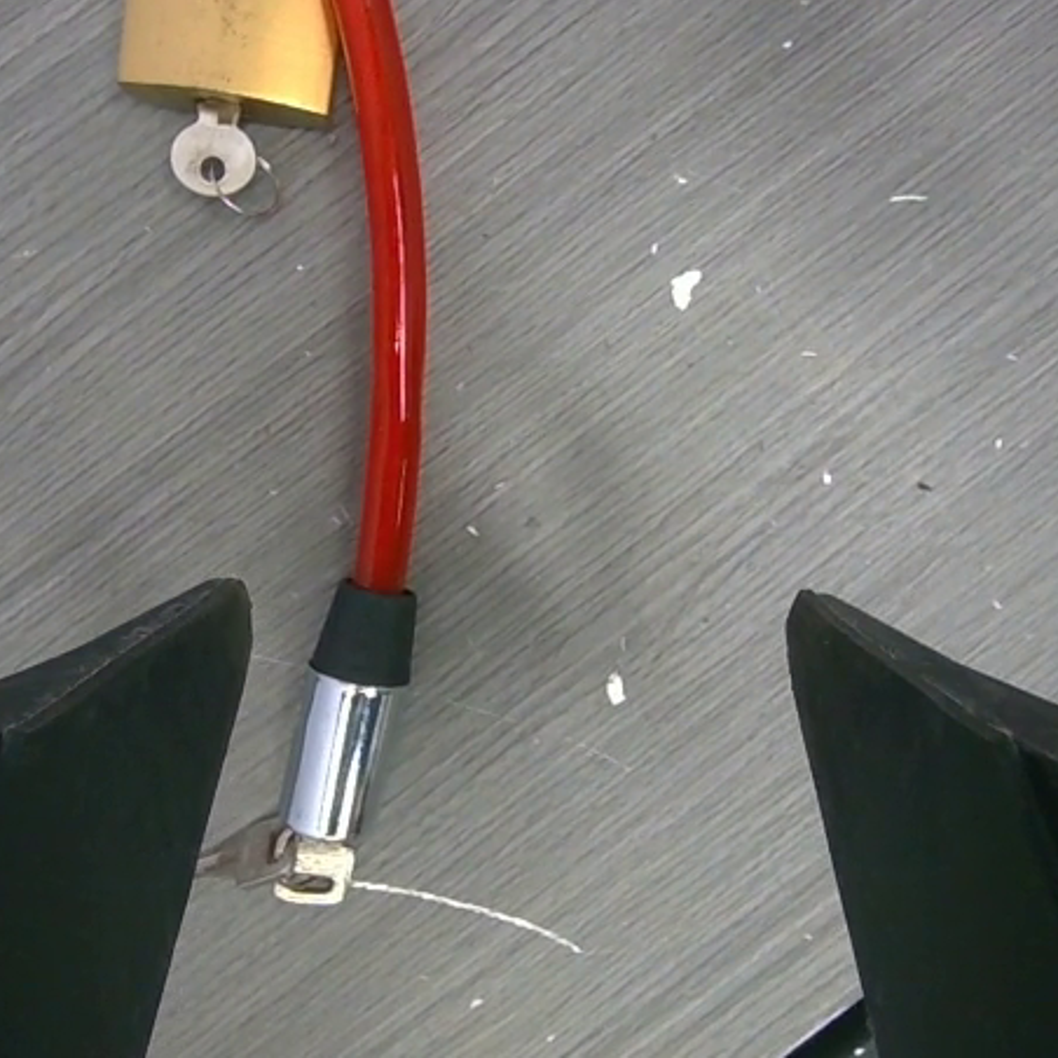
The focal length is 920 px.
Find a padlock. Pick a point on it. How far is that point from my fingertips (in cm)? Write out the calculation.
Where the fingertips would meet: pixel (515, 605), depth ≈ 14.9 cm
Padlock: pixel (225, 10), depth ≈ 20.5 cm
Forward = object depth - fingertip depth = 20.5 - 14.9 = 5.6 cm
Right of the fingertips ≈ -6.6 cm
Down from the fingertips ≈ -12.7 cm
Total distance = √(forward² + right² + down²) = √(5.6² + (-6.6)² + (-12.7)²) = 15.4 cm
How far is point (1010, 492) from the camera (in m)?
0.250
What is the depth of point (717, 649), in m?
0.245
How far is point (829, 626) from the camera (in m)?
0.129
